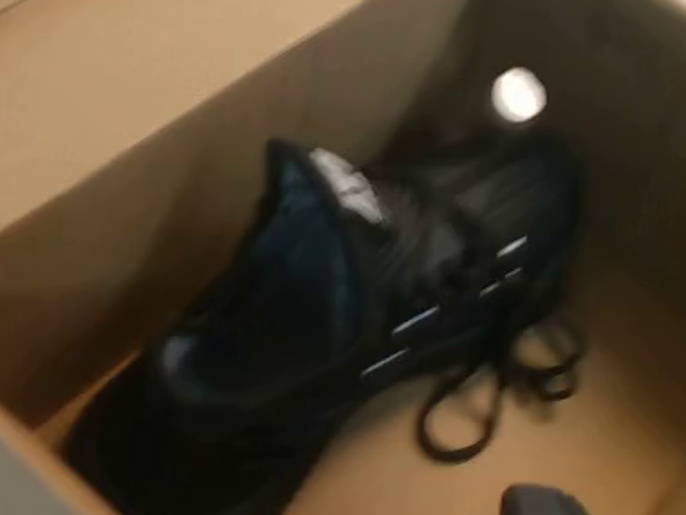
point (587,47) or the box seen at (121,159) nearer to camera
The box seen at (121,159)
At what distance from the camera does point (481,4) appear in mm?
515mm
Which one is closer to the lens, point (76,98) or point (600,223), in this image?
Point (76,98)
How far would I have to move to get from the box seen at (121,159) to point (587,47) in a straight line in mm?
234mm
